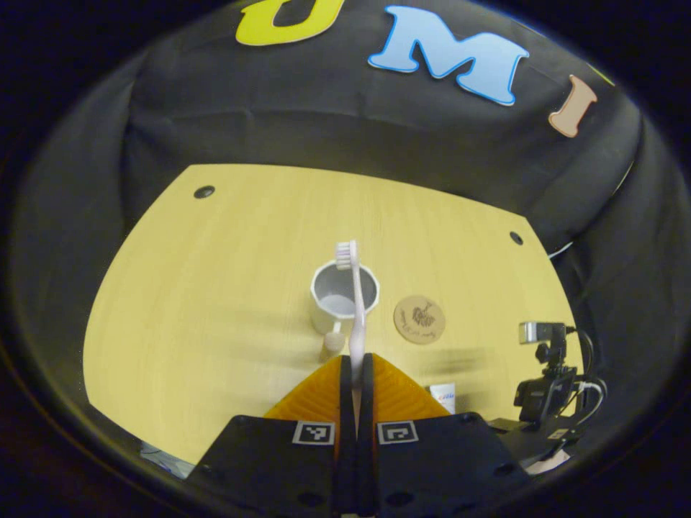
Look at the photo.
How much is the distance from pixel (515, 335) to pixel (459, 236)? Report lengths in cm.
My estimate is 31.3cm.
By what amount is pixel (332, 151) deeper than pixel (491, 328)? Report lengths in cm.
19.9cm.
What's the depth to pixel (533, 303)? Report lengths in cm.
Looks like 43.6cm.
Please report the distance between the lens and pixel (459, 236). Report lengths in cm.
That's 53.9cm.
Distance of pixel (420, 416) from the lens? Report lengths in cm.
That's 7.1cm.
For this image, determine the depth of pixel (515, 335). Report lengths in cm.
The camera is 37.3cm from pixel (515, 335).
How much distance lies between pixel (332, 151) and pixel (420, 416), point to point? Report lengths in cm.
65.9cm or so.
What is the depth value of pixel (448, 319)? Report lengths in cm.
38.3cm, roughly.
